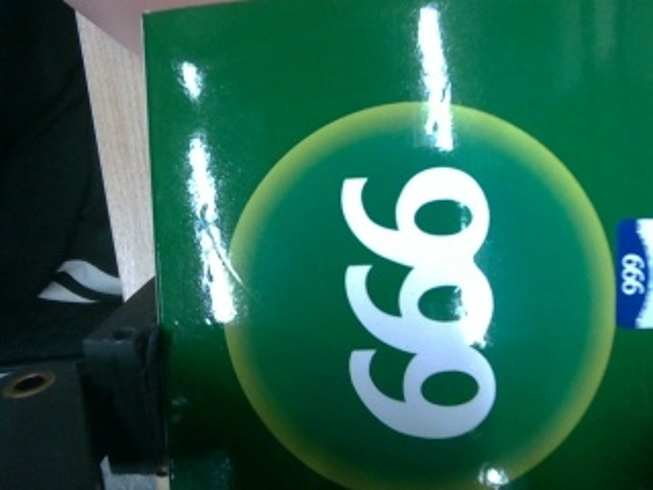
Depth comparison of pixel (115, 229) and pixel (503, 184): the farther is pixel (115, 229).
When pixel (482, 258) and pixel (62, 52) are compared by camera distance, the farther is pixel (62, 52).
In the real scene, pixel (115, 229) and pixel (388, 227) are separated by 0.109 m, point to point.
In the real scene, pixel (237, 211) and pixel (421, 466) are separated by 0.046 m, point to point.
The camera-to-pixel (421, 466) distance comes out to 0.064 m.
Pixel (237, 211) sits 0.067 m from the camera.
